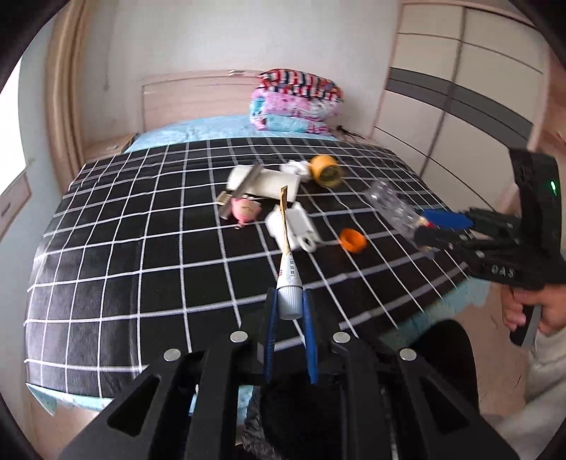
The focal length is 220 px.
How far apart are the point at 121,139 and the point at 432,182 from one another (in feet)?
9.043

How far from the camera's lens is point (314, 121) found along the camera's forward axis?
60.03 inches

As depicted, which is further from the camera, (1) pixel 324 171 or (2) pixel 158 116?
(2) pixel 158 116

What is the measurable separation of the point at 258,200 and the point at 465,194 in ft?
5.872

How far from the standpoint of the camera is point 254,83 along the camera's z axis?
1.517 meters

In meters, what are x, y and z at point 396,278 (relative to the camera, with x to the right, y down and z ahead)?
(0.133, 0.046, 0.244)

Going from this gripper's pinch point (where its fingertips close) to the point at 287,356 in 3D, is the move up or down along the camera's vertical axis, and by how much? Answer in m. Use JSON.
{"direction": "down", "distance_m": 0.060}

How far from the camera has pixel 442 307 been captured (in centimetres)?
21.6

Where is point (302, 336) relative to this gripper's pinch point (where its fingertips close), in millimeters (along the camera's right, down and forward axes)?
(13, 48, 47)

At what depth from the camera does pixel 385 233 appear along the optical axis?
0.999ft

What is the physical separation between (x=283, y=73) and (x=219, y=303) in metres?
1.645

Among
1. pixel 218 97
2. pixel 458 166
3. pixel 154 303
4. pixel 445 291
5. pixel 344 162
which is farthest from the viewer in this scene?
pixel 218 97

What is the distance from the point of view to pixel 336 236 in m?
0.281

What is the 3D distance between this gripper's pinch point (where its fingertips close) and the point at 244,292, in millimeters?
84

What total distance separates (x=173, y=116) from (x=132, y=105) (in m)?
0.430

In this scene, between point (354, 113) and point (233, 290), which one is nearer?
point (233, 290)

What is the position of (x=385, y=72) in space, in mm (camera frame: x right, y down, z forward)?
(1040, -1825, 1627)

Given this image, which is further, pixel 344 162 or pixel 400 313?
pixel 344 162

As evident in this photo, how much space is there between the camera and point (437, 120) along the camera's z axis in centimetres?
134.1

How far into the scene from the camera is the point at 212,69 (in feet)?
4.301

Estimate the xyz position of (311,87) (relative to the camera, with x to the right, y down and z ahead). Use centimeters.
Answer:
(16.9, -114.9, 131.5)

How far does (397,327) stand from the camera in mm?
192

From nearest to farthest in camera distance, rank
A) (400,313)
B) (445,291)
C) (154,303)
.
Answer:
(154,303) → (400,313) → (445,291)

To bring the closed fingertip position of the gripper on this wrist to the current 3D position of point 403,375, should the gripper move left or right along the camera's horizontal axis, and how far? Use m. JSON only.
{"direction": "right", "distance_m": 0.039}

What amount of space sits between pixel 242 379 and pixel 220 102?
204.2 centimetres

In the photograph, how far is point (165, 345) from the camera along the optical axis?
5.76 inches

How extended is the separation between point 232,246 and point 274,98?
148.4 cm
